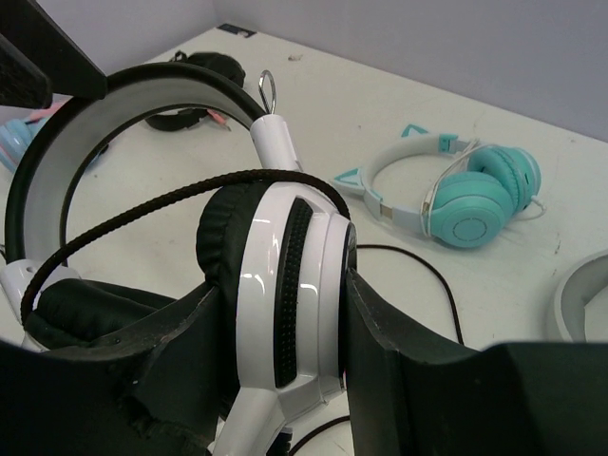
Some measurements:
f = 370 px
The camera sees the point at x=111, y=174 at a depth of 55.6 cm.
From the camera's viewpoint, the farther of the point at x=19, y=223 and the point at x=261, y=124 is the point at x=19, y=223.
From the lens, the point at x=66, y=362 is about 4.4 cm away.
